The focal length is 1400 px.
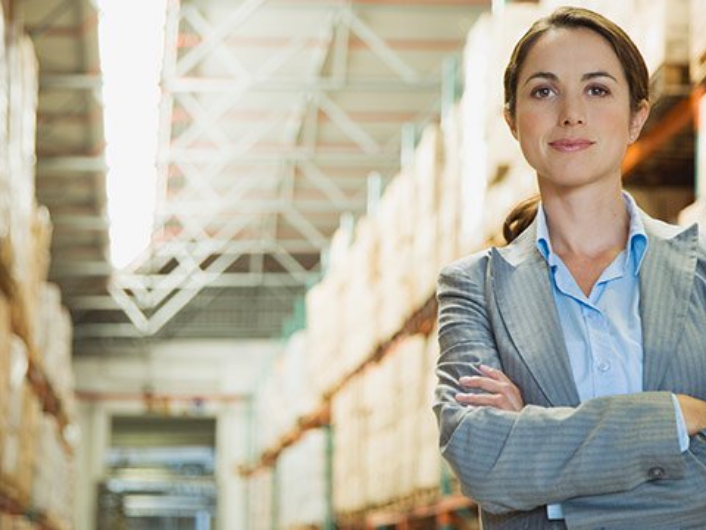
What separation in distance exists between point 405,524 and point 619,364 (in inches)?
335

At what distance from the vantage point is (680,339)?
2027 mm

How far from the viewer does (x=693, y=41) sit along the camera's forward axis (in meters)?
4.72

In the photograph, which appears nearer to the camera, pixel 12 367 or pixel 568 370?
pixel 568 370

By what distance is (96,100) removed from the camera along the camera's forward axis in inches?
610

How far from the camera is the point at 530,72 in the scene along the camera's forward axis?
7.17 feet

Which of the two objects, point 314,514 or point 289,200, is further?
point 289,200

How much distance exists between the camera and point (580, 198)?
2162 millimetres

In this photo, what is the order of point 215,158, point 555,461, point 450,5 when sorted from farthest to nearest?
point 215,158, point 450,5, point 555,461

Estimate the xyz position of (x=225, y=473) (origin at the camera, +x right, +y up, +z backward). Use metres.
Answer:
(-2.34, -3.82, -25.86)

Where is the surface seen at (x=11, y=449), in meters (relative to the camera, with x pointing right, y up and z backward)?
(-2.23, -1.20, -9.20)

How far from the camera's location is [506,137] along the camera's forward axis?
6.71 meters

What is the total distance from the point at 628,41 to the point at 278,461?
17.3 meters

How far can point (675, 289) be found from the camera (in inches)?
81.1

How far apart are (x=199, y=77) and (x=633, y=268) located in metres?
13.6

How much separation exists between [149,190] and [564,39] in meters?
12.8

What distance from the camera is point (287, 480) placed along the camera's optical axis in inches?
674

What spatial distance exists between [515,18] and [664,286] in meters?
4.67

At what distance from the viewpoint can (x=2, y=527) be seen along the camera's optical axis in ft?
32.9

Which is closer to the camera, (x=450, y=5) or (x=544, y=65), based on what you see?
(x=544, y=65)

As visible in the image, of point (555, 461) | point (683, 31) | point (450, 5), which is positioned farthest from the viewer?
point (450, 5)

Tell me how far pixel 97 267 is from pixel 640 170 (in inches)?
676

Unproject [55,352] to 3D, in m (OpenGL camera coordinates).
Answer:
(-3.03, -0.89, -14.37)
